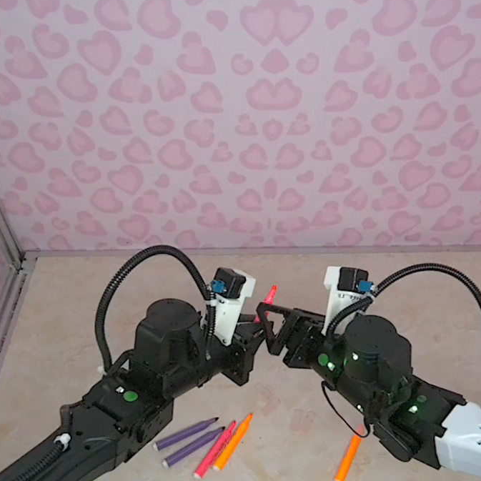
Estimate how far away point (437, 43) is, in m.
0.915
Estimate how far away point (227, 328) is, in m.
0.673
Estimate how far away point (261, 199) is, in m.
1.162
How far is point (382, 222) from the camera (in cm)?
121.9
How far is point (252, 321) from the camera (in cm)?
74.7
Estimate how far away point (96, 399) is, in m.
0.575
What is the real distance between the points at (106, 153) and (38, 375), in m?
0.457
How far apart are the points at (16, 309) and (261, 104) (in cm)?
66.9
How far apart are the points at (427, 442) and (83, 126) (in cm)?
83.1
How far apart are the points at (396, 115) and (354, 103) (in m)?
0.088
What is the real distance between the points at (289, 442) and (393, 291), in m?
0.390
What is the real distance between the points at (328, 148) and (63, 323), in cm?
65.2
